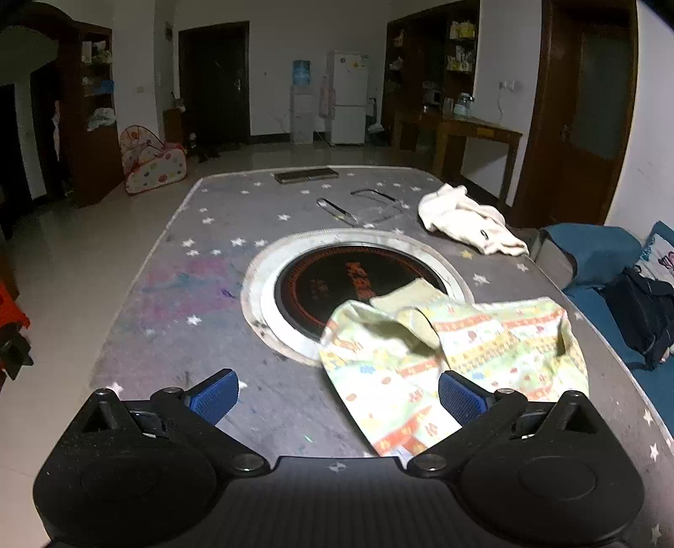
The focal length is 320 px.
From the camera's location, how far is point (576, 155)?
165.3 cm

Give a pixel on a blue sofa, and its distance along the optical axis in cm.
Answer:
(598,249), 91.8 cm

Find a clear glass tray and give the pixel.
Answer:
(375,205)

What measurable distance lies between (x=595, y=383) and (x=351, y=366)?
320 millimetres

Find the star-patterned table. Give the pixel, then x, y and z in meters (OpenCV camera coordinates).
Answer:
(177, 295), at (-0.226, -0.001, 0.396)

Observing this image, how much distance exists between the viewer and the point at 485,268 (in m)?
0.479

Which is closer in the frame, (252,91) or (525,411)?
(525,411)

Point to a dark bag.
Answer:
[645,312]

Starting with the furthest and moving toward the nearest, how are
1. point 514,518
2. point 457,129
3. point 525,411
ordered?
point 457,129
point 525,411
point 514,518

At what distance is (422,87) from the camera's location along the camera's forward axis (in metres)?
3.600

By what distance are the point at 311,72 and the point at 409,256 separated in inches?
180.01

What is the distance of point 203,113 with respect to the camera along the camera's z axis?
3.774m

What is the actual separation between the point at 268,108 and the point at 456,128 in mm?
3277

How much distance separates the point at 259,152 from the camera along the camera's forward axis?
148.77 inches

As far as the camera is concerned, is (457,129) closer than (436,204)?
No

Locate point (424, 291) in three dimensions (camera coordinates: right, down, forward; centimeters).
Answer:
(11.7, -0.7, 41.8)

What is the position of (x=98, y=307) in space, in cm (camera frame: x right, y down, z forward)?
(-132.1, 5.8, 134.9)

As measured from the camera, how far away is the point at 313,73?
373.9 cm

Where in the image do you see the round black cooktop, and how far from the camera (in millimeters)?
(337, 278), 447 millimeters

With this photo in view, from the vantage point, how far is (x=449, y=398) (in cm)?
12.7

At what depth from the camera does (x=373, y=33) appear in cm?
345.5

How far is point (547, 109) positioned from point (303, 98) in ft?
11.150
